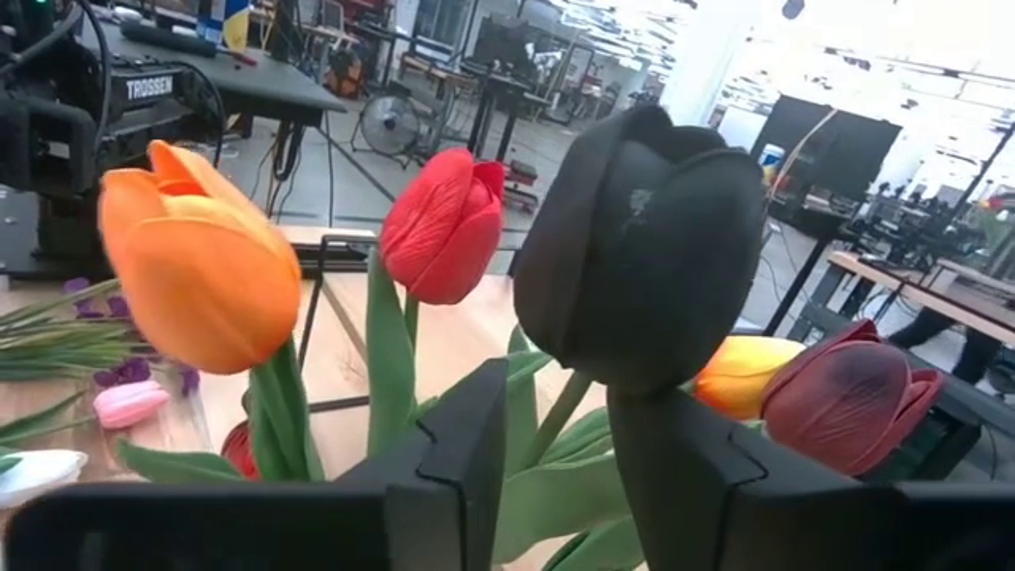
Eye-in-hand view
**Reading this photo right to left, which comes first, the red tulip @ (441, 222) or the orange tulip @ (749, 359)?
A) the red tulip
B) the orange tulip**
B)

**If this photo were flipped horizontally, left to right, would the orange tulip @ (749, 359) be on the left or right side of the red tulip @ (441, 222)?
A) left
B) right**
A)

